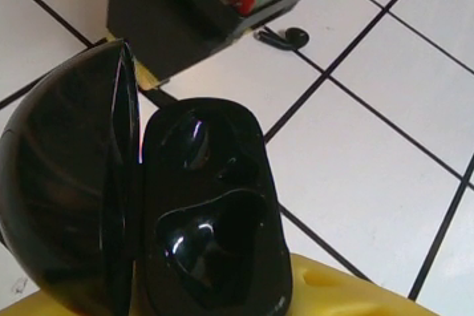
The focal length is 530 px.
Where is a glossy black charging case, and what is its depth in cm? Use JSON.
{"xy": [190, 213], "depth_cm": 7.5}
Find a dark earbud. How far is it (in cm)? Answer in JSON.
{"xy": [296, 37], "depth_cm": 32.3}
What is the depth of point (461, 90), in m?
0.352
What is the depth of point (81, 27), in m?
0.288
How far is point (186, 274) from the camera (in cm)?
7.0
